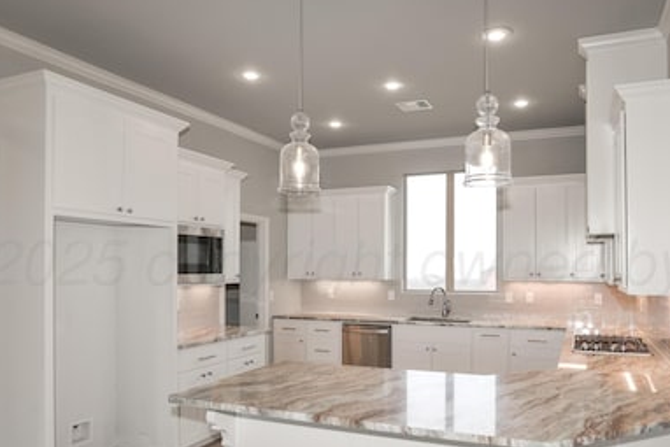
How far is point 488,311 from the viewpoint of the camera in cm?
582

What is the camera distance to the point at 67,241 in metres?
4.21

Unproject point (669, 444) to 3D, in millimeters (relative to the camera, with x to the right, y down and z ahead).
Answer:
(1483, 979, 2221)

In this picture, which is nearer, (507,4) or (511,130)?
(507,4)

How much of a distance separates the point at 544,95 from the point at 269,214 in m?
3.24

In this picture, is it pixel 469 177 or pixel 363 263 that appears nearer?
pixel 469 177

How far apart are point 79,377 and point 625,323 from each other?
16.0 ft

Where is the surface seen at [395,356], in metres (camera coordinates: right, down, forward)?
(0.65, 1.40, 5.60)

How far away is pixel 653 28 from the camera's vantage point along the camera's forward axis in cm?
325

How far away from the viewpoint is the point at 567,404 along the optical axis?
2.12m

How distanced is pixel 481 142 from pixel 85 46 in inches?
111

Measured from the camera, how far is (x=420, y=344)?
5511 millimetres

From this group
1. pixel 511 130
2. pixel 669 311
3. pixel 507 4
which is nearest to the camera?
pixel 507 4

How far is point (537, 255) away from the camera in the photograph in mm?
5387

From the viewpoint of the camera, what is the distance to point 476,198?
19.8 feet

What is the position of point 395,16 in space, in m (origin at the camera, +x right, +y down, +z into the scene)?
(0.37, -1.19, 3.26)

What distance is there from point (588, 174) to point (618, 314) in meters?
2.46

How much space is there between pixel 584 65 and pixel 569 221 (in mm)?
1868

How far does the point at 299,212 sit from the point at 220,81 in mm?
2422

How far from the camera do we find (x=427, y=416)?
1.99 m

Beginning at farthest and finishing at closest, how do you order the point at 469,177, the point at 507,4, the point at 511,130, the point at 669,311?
the point at 511,130 → the point at 669,311 → the point at 507,4 → the point at 469,177

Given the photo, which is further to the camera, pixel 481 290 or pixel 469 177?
pixel 481 290

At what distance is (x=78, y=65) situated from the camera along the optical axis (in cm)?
415
